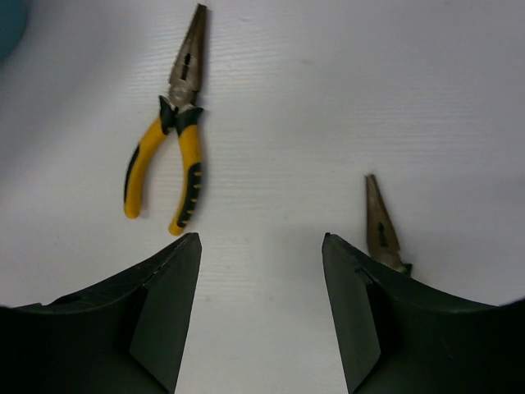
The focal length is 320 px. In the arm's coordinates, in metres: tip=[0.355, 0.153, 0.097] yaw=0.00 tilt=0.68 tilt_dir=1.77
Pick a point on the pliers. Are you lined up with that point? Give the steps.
Pliers: pixel (179, 114)
Spot straight below the gripper: (281, 200)
Offset right in the picture ~ -0.071 m
Offset up in the picture ~ 0.063 m
Picture right, in the arm's axes = (cos(yaw), sin(yaw)) = (cos(0.00), sin(0.00)) = (1.000, 0.000)
Picture up, in the arm's axes = (-sin(yaw), cos(yaw)) = (0.000, 1.000)
Move = offset right * picture right + offset up * picture up = -0.071 * (1.000, 0.000) + 0.063 * (0.000, 1.000) = (-0.071, 0.063) m
Goal = tip + move = (0.355, 0.153) + (-0.071, 0.063) = (0.284, 0.216) m
Distance to move = sqrt((-0.071)**2 + 0.063**2) = 0.095 m
Lined up (within 0.02 m)? 0.095 >= 0.02, so no
